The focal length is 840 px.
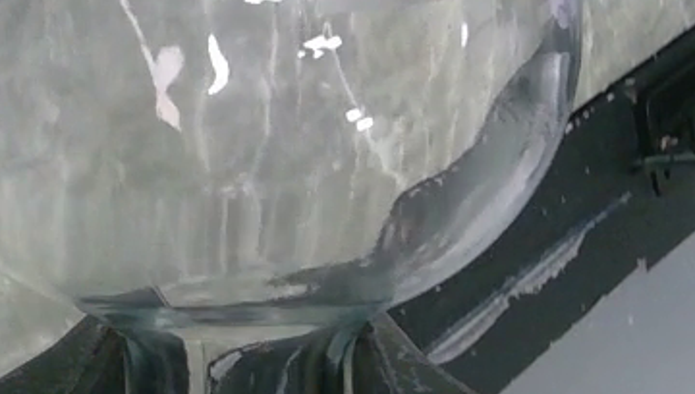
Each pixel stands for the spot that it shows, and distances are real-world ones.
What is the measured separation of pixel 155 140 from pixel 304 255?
24 millimetres

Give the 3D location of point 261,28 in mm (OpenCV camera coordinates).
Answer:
(-10, -20, 97)

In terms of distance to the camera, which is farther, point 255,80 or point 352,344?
point 352,344

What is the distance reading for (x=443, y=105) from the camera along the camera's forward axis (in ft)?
0.348

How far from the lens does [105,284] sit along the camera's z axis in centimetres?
11.0

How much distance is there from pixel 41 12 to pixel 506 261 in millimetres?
379

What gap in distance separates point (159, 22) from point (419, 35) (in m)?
0.031

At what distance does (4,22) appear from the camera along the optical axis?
0.101 metres

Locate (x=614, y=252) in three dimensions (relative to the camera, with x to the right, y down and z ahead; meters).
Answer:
(0.158, 0.033, 0.507)

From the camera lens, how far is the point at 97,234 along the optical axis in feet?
0.349

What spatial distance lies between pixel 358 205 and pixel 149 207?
26 mm

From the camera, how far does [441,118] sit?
0.349 feet

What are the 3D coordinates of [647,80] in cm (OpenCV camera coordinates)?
(17.3, -6.8, 49.7)

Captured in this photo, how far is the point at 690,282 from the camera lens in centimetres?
56.9

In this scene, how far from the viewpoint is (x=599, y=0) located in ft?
1.524

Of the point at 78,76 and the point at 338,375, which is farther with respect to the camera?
the point at 338,375

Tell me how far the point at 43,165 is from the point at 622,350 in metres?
0.489

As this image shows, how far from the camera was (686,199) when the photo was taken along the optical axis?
0.546 meters

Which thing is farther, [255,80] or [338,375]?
[338,375]

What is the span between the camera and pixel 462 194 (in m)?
0.111
